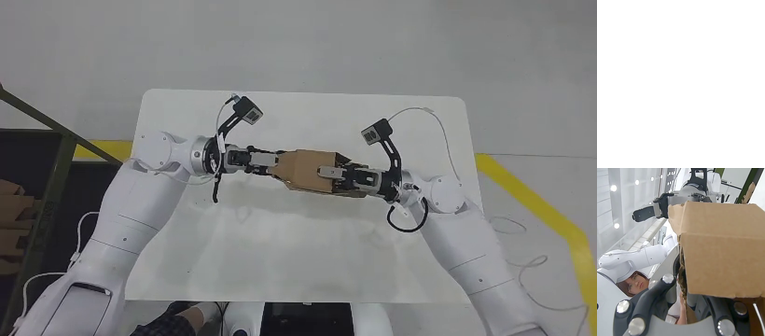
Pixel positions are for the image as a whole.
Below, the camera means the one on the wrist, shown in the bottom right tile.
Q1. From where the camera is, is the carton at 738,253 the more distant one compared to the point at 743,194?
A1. Nope.

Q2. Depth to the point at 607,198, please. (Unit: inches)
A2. ~155.9 inches.

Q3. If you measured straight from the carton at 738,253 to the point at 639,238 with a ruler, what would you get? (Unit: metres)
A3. ~6.106 metres.

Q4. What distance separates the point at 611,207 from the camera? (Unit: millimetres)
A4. ~4247 millimetres.

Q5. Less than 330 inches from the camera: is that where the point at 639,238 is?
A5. Yep.

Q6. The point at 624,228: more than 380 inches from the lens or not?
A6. Nope.

